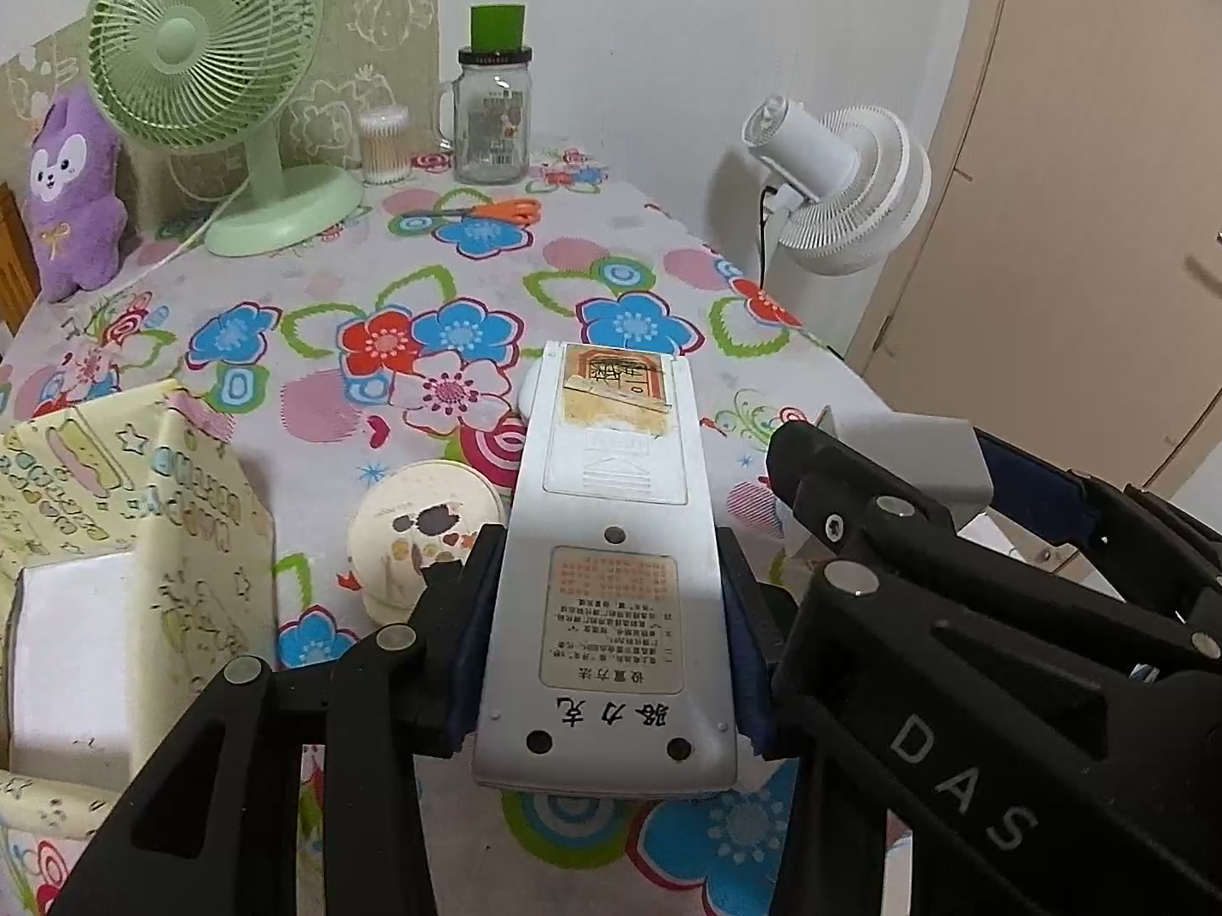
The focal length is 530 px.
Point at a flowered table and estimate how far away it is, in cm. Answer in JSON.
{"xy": [460, 283], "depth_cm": 36.9}
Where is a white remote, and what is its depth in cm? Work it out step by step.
Location: (610, 575)
Endpoints: (503, 562), (720, 582)
Apparent span = sqrt((720 - 503)^2 + (582 - 562)^2) = 218 px
Physical span ≈ 4.2 cm
Distance from the camera = focal length * physical span / apparent span = 530 * 4.2 / 218 = 10.2 cm
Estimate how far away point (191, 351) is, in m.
0.290
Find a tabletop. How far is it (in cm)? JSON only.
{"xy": [666, 231], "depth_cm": 45.7}
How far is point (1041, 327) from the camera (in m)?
0.820
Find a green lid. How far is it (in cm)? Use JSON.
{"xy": [497, 27], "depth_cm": 39.2}
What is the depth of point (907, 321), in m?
1.166
